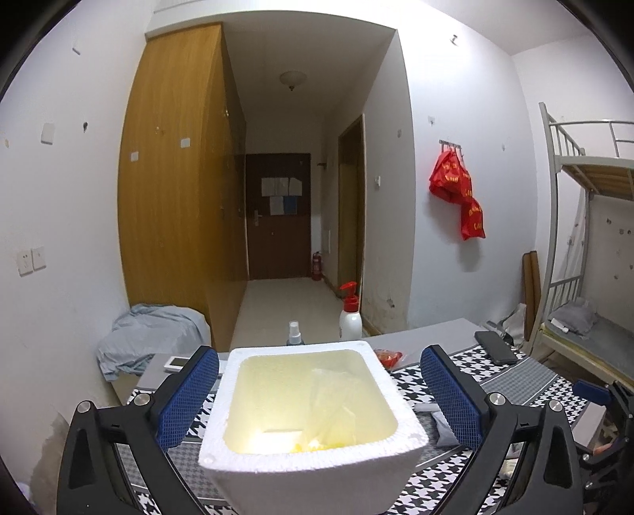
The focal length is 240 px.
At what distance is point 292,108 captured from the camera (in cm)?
281.1

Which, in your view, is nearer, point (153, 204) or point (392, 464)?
point (392, 464)

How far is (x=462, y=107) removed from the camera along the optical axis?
1239 millimetres

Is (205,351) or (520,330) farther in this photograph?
(520,330)

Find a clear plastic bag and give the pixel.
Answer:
[337,404]

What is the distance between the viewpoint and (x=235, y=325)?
2.32 m

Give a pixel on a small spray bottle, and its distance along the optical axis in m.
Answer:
(295, 335), 0.440 m

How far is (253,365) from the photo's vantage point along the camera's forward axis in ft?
0.90

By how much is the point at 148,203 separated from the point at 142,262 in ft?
1.18

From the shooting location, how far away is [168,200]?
3.818 feet

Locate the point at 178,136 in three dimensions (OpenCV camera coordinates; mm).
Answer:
(-815, -815, 1077)

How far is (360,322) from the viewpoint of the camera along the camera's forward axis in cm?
43.1

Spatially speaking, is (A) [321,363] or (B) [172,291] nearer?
(A) [321,363]

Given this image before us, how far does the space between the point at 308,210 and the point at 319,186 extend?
0.44m

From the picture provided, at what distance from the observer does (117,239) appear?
1.12 meters

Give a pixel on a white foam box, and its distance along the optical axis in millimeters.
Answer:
(313, 472), 127 millimeters

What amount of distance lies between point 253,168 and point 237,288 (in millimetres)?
2032

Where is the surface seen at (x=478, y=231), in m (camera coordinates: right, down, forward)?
(1.097, -0.308, 1.395)

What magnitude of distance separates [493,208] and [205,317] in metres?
2.21

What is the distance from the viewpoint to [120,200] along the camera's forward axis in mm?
1080

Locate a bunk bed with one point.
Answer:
[582, 254]
